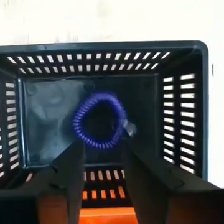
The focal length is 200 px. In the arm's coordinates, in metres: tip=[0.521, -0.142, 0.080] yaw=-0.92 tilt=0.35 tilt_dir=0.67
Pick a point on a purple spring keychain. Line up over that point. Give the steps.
Purple spring keychain: at (99, 121)
Where the gripper would land: (98, 132)
Gap right in the picture: about 0.001 m
Gap up in the picture: about 0.010 m
Picture right, in the arm's axes = (cos(yaw), sin(yaw)) = (cos(-0.92), sin(-0.92)) = (0.606, -0.796)
Picture up, in the arm's axes = (-sin(yaw), cos(yaw)) = (0.796, 0.606)
Move = gap right * picture right + gap up * picture up = 0.001 * (0.606, -0.796) + 0.010 * (0.796, 0.606) = (0.009, 0.005) m
New position = tip + move = (0.521, -0.142) + (0.009, 0.005) = (0.530, -0.137) m
Distance to move = sqrt(0.009^2 + 0.005^2) = 0.010 m
Already lined up (within 0.02 m)? 0.010 < 0.02, so yes
